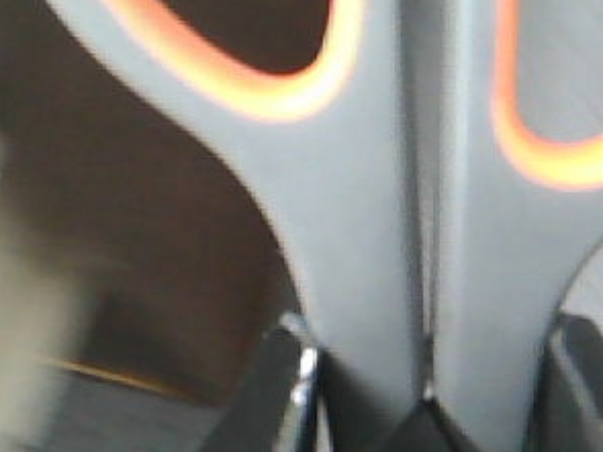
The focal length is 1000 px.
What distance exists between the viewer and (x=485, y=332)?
0.109 meters

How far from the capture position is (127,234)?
0.237 m

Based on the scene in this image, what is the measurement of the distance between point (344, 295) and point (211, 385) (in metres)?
0.209

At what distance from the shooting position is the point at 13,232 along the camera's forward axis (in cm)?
21.5

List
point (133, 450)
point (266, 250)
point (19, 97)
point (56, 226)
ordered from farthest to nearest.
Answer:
point (133, 450)
point (266, 250)
point (56, 226)
point (19, 97)

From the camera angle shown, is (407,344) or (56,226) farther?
(56,226)

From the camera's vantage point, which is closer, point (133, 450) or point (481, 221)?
point (481, 221)

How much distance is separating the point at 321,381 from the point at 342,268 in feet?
0.041

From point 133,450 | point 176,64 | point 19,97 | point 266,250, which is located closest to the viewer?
point 176,64

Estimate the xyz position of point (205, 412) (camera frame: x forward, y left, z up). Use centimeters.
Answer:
(35.8, 3.2, -6.3)

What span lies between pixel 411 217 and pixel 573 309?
0.257 meters

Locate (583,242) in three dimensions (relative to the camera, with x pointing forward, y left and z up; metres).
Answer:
(0.107, -0.030, -0.002)

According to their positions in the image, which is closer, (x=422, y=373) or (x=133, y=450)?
(x=422, y=373)

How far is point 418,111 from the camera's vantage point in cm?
10.7

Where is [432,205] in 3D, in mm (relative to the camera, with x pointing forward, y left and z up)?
(112, -15, 2)

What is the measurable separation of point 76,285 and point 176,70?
150 millimetres

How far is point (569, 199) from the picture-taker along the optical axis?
105mm

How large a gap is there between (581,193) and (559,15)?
31.8 cm

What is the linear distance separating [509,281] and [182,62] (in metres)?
0.042

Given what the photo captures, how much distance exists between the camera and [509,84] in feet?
0.338

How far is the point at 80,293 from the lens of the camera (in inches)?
9.77

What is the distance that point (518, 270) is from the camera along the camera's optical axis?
0.351ft

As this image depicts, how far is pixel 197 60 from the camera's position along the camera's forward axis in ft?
0.342
